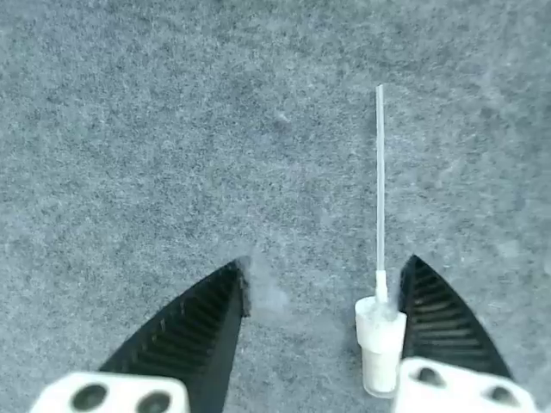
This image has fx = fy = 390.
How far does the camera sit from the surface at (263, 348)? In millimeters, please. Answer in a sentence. The surface at (263, 348) lies at roughly 198 mm from the camera.
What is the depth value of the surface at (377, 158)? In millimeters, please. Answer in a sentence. The camera depth at the surface at (377, 158) is 171 mm.
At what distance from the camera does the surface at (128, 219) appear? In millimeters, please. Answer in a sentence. From the viewpoint of this photo, the surface at (128, 219) is 198 mm away.
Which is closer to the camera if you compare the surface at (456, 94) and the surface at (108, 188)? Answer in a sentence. Comparing the surface at (456, 94) and the surface at (108, 188), the smaller distance from the camera belongs to the surface at (456, 94).
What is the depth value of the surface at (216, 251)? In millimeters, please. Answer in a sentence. The picture puts the surface at (216, 251) at a depth of 192 mm.
